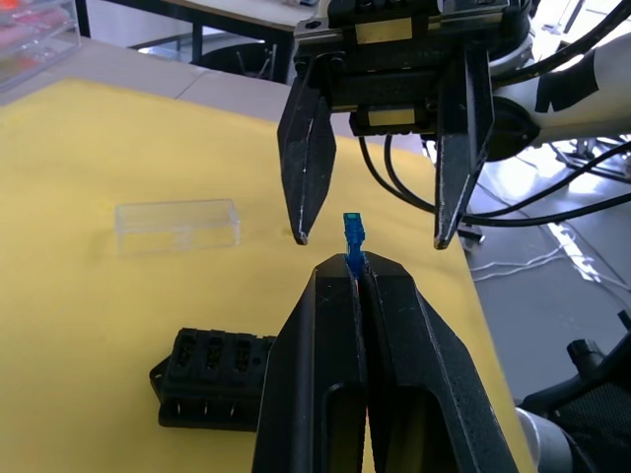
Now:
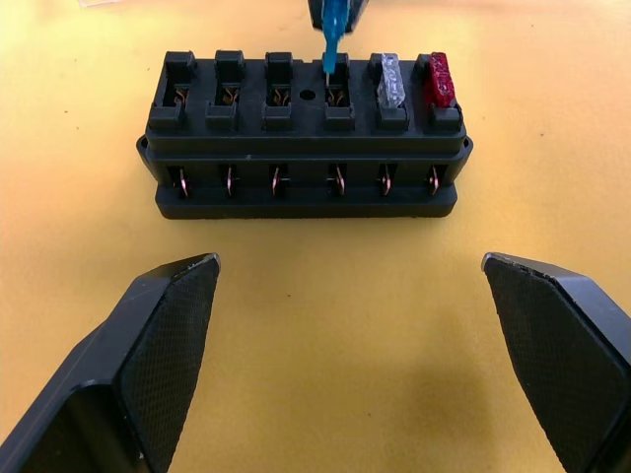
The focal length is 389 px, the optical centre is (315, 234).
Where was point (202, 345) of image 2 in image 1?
on the gripper
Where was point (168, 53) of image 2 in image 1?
[182, 329]
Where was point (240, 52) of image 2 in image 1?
[223, 331]
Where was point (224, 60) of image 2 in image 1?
[214, 336]
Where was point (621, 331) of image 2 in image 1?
out of view
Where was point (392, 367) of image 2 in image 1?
out of view
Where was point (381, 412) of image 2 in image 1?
out of view
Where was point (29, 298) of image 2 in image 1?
out of view
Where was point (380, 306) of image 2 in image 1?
out of view
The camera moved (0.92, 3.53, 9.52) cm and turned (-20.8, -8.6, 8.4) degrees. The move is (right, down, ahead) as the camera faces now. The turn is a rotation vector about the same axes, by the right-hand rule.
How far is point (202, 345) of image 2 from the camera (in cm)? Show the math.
Match in image 1: it moves with the camera, so can't triangulate
Depth ~ 8.6 cm
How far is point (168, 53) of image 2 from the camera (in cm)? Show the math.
Match in image 1: (182, 329)
Lens distortion: small
Corrected for the turn = (182, 329) rotated by (20.8, 8.6, -8.4) degrees = (252, 198)
Parallax in y = 198 - 53 = 145 px
Pixels from centre = 198 - 234 = -36 px
Depth = (focal length * move down - pixels from centre * move ahead) / parallax = (389 * 3.53 - (-36) * 9.52) / 145 = (1373.17 - (-342.72)) / 145 = 1715.89 / 145 = 11.8 cm
